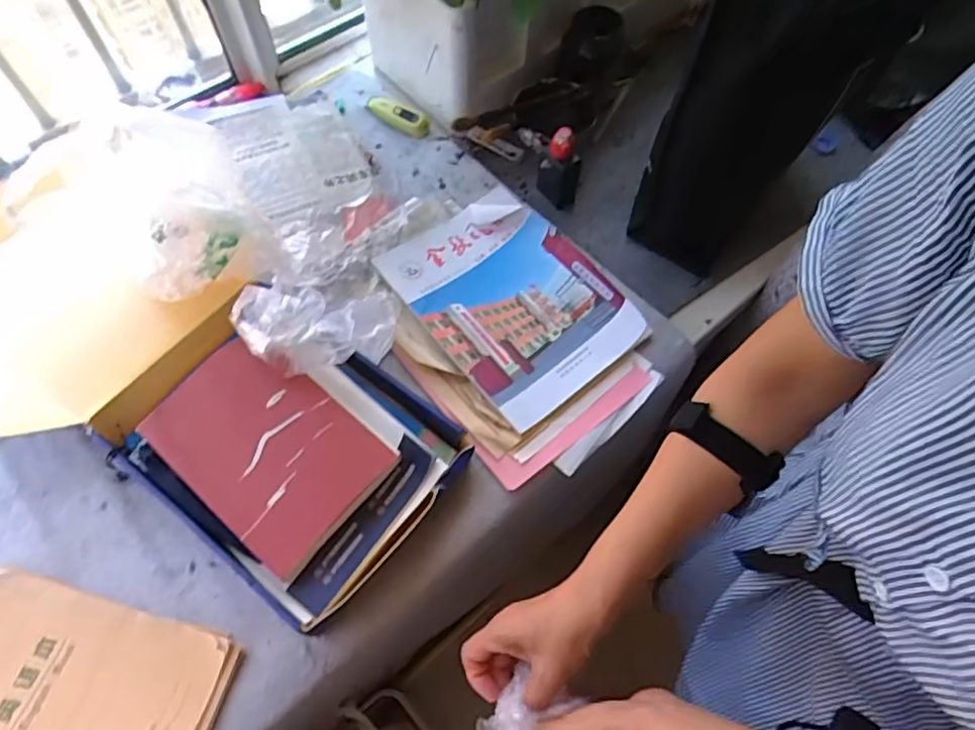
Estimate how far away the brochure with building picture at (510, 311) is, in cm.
70.9
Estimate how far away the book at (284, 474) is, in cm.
57.7
